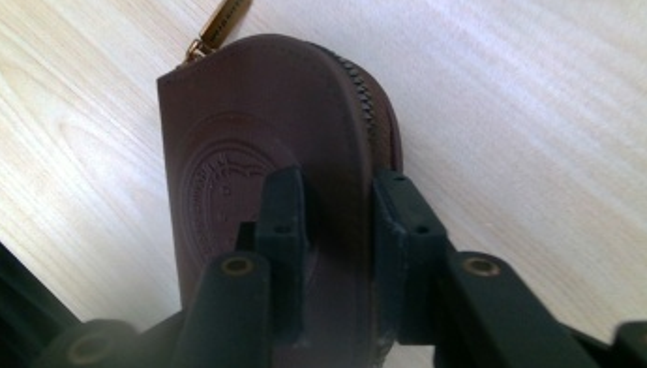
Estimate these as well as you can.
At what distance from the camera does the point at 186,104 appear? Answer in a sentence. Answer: The camera is 12.1cm from the point at 186,104.
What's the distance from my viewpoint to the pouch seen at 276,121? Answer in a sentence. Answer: I'd estimate 10.2cm.
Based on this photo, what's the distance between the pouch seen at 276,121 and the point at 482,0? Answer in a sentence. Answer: My estimate is 8.3cm.
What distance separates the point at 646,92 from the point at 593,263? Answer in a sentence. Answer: That's roughly 5.8cm.
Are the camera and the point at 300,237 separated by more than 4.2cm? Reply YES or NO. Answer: YES
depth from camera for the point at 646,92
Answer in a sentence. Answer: It's 13.2cm away.
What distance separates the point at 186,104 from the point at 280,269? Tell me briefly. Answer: Around 7.0cm, point to point.
